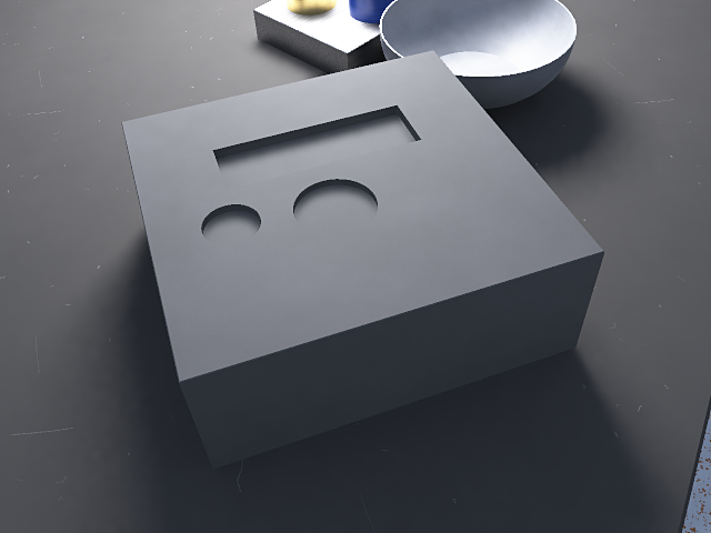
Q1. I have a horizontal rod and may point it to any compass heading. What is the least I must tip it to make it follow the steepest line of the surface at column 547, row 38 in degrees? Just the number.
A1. 56

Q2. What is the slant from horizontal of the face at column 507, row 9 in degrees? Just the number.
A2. 66

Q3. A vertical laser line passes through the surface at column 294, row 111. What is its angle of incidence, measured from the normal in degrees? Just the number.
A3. 0

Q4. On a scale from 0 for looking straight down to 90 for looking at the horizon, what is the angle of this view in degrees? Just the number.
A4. 43

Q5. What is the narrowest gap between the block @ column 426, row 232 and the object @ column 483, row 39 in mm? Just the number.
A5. 11

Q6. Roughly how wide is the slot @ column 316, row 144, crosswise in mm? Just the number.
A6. 38

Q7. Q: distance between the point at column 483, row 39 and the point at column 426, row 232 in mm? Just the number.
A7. 316

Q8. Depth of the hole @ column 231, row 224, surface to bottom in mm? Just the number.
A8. 5

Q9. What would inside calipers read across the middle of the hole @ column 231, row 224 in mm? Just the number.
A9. 31

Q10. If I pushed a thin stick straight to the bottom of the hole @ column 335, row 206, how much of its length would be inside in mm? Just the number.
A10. 4

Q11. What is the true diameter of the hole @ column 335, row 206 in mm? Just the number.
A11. 45

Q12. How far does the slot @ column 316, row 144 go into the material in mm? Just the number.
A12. 7

